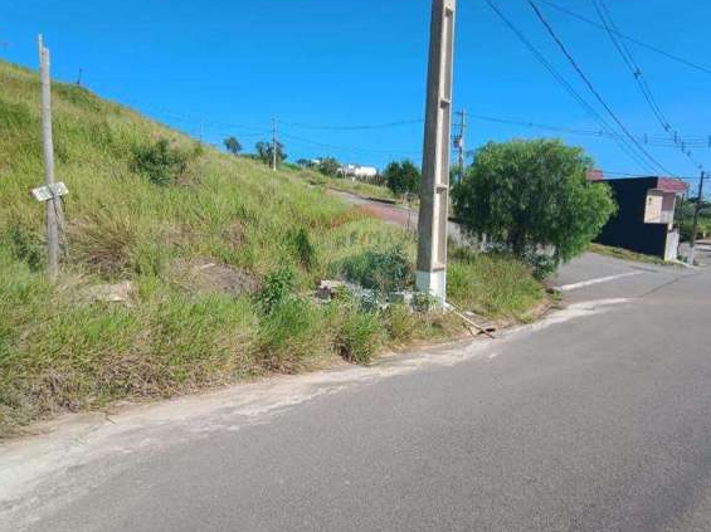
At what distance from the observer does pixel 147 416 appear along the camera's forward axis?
3714 mm

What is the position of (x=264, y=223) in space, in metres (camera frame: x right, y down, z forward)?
(-1.71, -0.81, 8.83)

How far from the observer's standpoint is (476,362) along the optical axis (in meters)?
5.92

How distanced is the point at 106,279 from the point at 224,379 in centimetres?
259

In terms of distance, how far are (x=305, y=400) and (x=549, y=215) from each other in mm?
9357

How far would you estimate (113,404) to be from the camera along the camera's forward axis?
3.84m

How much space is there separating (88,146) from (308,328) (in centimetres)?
717

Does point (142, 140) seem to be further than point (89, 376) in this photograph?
Yes

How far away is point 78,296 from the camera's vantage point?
4.52m

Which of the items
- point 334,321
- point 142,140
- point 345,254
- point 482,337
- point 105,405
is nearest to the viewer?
point 105,405

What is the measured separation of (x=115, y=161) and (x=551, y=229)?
10190 mm

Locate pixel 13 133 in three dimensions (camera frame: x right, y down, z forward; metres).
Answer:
(-6.45, -2.50, 8.96)

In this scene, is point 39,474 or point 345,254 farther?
point 345,254

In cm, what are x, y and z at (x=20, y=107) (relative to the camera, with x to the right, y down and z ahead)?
(-677, -321, 960)

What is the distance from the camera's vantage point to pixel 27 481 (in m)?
2.82

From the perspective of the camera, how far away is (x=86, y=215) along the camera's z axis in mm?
6951

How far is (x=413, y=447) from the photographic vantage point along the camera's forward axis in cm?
341

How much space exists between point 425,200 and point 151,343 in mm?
5093

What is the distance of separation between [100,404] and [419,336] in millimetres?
4268

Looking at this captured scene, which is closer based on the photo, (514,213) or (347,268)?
(347,268)

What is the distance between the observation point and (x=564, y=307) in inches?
446

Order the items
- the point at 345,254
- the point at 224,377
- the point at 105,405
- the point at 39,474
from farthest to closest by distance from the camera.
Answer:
1. the point at 345,254
2. the point at 224,377
3. the point at 105,405
4. the point at 39,474

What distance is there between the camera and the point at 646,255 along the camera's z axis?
3263 cm
